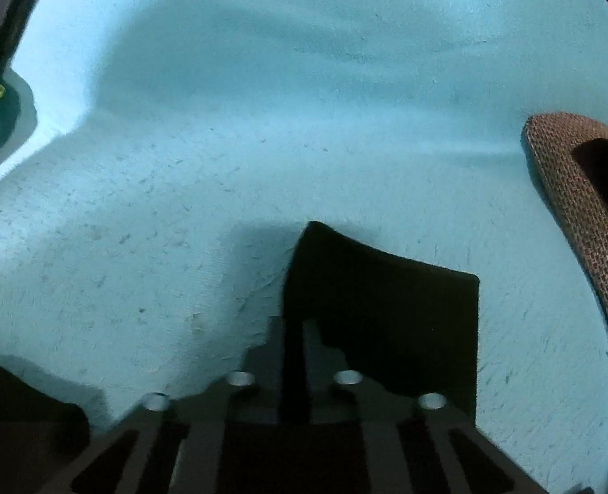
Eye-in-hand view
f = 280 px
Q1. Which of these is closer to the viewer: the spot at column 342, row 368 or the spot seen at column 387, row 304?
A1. spot at column 342, row 368

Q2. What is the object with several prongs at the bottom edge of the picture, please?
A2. It appears to be the gripper, with dark fingers that have pale, round spots at their tips.

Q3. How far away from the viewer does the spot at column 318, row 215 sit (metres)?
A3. 0.190

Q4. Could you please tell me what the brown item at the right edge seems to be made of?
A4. It seems to be made of a coarse woven or textured fabric.

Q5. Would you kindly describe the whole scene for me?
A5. The camera looks down at a light blue, slightly scuffed surface with soft shadows across it. A black, flat-looking item with angular corners lies near the lower middle, partly behind dark gripper fingers with pale round tips. Other objects are only partly visible at the edges, including a brown textured one on the right and a dark one at the lower left.

